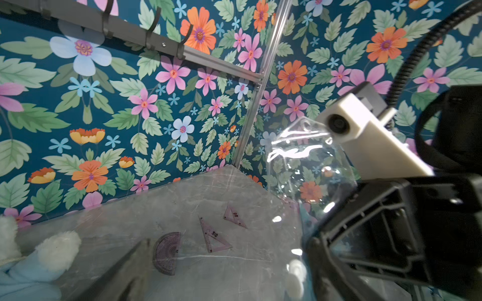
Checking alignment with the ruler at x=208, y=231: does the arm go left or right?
Left.

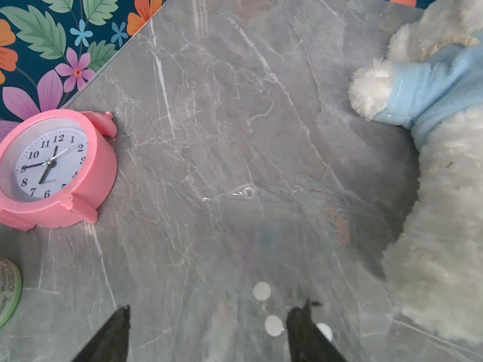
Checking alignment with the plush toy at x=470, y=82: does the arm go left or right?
Right.

